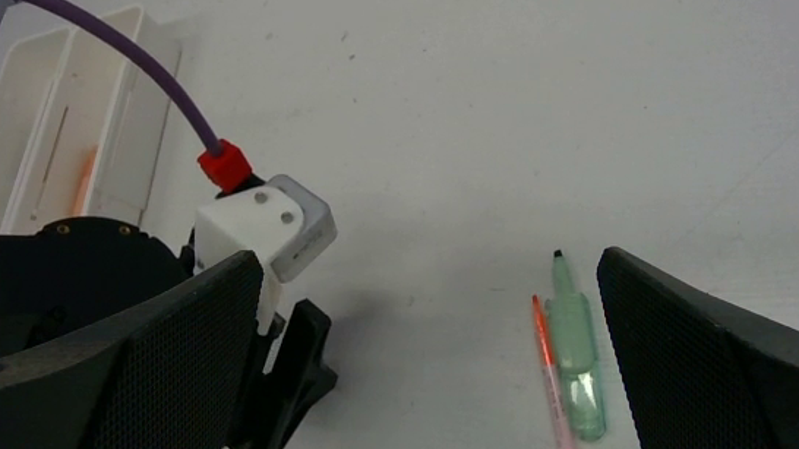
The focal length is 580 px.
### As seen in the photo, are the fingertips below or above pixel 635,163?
Below

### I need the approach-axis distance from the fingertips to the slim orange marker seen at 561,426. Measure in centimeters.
About 2.3cm

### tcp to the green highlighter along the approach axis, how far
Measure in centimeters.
About 8.2cm

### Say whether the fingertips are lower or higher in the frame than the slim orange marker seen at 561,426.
Higher

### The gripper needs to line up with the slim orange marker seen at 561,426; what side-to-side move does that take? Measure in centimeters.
Right 7.6cm

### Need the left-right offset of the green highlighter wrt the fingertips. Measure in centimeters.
Right 8.2cm

